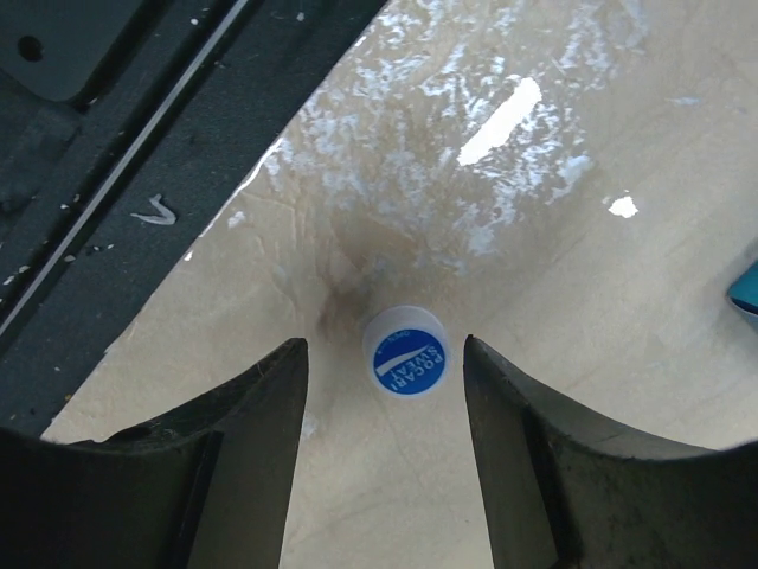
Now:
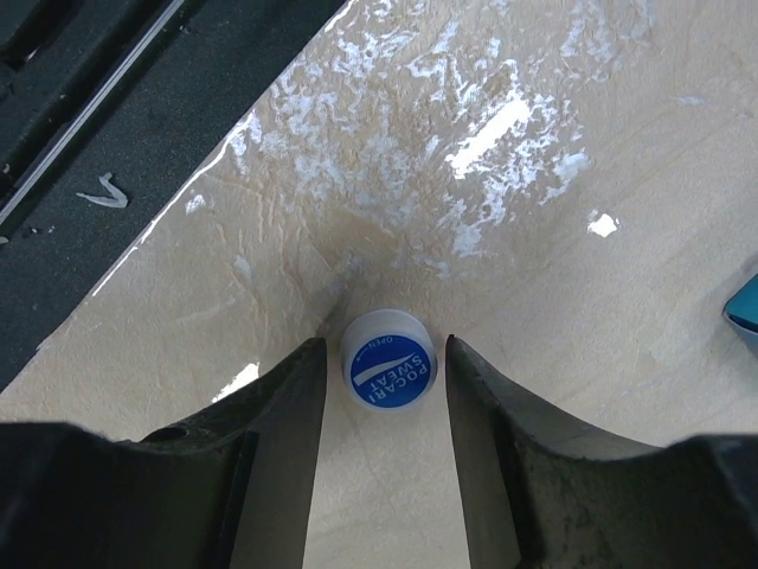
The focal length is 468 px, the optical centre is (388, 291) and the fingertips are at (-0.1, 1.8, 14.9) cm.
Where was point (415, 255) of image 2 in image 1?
[433, 256]
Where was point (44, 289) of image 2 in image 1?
[106, 300]
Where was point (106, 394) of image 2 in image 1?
[164, 389]
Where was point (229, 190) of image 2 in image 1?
[265, 205]
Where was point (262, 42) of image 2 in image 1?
[288, 70]
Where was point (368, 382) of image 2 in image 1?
[390, 372]
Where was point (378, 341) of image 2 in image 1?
[396, 335]
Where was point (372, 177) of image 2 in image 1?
[392, 187]
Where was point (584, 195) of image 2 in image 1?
[588, 193]
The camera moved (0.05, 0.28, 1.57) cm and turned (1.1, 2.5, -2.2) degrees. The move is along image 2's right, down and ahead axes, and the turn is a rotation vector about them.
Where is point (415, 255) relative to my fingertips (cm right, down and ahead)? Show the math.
Match in image 1: (433, 256)
Lens distortion: small
Without the rotation = (433, 256) rotated by (-1.1, -2.5, 2.2) degrees = (414, 266)
Disparity in y = 266 - 255 = 11 px
Pixels from centre = 266 - 291 = -25 px
Depth = (focal length * move down - pixels from centre * move ahead) / disparity = (468 * 0.28 - (-25) * 1.57) / 11 = (131.04 - (-39.25)) / 11 = 170.29 / 11 = 15.5 cm
Right of the camera = (x - centre x) * depth / focal length = (415 - 388) * 15.5 / 468 = 0.9 cm
Down from the camera = (y - centre y) * depth / focal length = (255 - 291) * 15.5 / 468 = -1.2 cm
Offset = (right, down, depth) - fingertips = (0.9, -1.2, 15.5) - (-0.1, 1.8, 14.9) = (1.0, -3.0, 0.6) cm
If I closed now, would that point be between the fingertips? no
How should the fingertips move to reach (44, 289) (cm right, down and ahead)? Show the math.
Match in image 1: (106, 300)
Lens distortion: small
Without the rotation = (106, 300) rotated by (-1.1, -2.5, 2.2) degrees = (77, 298)
Disparity in x = 77 - 44 = 33 px
Pixels from centre = 77 - 388 = -311 px
Depth = (focal length * move right - pixels from centre * move ahead) / disparity = (468 * 0.05 - (-311) * 1.57) / 33 = (23.4 - (-488.27)) / 33 = 511.67 / 33 = 15.5 cm
Right of the camera ≈ -11.6 cm
Down from the camera ≈ -0.1 cm
Offset = (right, down, depth) - fingertips = (-11.6, -0.1, 15.5) - (-0.1, 1.8, 14.9) = (-11.5, -1.9, 0.6) cm
If I closed now, would that point be between the fingertips? no
